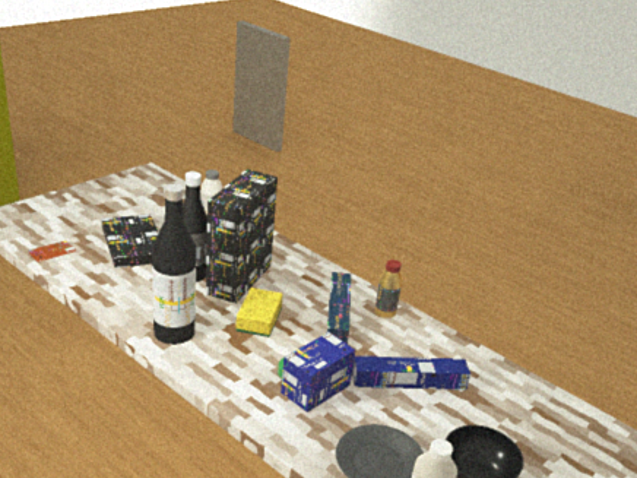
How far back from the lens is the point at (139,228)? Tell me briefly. About 167 centimetres from the camera.
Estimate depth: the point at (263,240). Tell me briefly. Maybe 155 centimetres.
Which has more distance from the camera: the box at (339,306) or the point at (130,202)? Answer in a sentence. I'd go with the point at (130,202).
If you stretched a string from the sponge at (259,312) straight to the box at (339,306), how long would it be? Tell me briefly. About 16 centimetres, straight-line.
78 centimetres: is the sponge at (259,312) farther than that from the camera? yes
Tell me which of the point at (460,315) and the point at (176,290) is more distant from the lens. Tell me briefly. Looks like the point at (460,315).
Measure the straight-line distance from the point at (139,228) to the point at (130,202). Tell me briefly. Estimated: 18 centimetres.
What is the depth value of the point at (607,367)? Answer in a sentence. I'd say 268 centimetres.
